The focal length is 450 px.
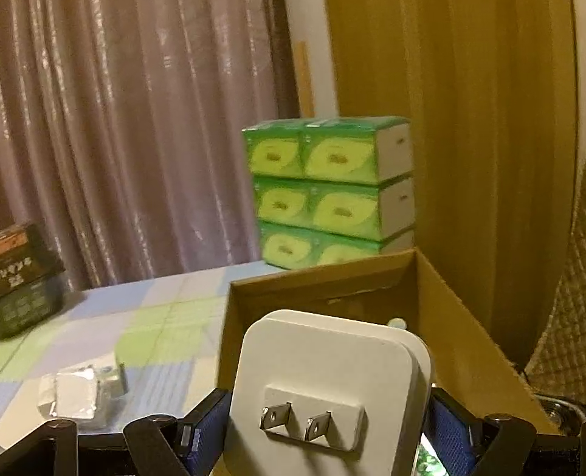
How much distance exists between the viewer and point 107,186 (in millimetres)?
1597

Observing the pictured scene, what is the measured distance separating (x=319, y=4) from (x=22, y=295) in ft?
2.46

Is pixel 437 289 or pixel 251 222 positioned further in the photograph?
pixel 251 222

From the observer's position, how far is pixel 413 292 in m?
0.51

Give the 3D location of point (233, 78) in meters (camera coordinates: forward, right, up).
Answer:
(1.509, -0.211, 0.554)

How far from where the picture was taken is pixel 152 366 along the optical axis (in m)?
0.58

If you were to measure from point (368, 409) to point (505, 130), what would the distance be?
82.6 cm

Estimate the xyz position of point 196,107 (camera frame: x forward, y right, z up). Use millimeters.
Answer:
(1538, -342, 463)

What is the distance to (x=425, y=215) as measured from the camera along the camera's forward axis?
83.7cm

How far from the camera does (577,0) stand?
692mm

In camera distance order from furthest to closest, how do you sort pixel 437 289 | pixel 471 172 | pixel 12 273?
pixel 471 172 > pixel 12 273 > pixel 437 289

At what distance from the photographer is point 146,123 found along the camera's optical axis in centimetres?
156.7

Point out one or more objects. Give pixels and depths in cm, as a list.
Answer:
- white plug adapter (330, 415): 10.9 cm

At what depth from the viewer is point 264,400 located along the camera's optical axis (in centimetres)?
11.8

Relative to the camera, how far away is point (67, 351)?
0.65 metres

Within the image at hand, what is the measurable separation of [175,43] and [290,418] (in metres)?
1.59

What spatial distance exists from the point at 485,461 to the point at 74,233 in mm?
1775
